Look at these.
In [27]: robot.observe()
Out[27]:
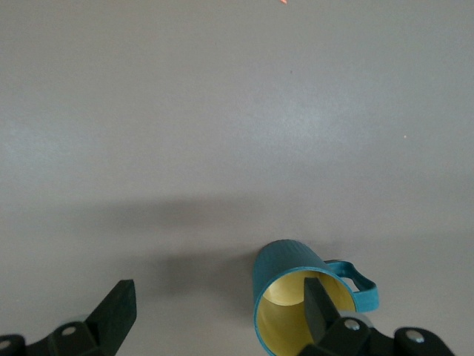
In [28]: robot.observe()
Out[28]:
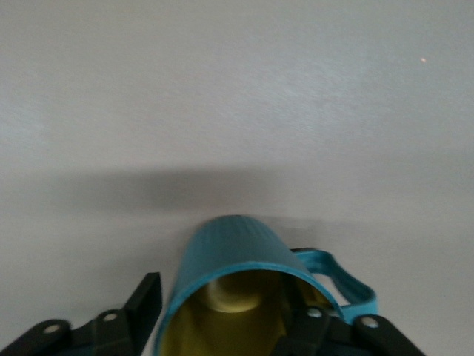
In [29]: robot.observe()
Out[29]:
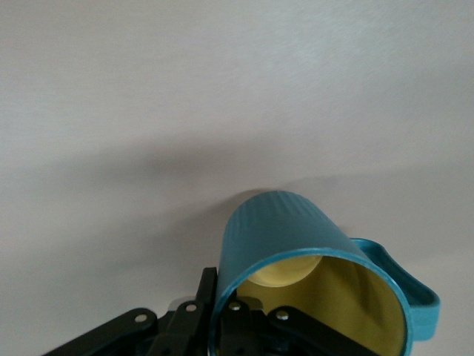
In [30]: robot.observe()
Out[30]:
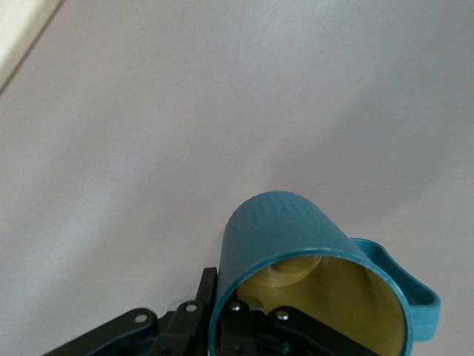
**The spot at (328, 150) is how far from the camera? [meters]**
0.26m

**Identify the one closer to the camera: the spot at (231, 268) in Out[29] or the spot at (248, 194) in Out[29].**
the spot at (231, 268) in Out[29]

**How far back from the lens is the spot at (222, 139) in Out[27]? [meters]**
0.30m

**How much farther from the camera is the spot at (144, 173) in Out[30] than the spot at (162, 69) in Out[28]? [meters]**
0.08m

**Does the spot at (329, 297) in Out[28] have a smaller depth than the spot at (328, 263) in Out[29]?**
yep

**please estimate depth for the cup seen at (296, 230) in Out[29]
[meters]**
0.13m

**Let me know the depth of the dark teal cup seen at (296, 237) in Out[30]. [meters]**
0.12m

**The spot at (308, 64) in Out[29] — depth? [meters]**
0.20m

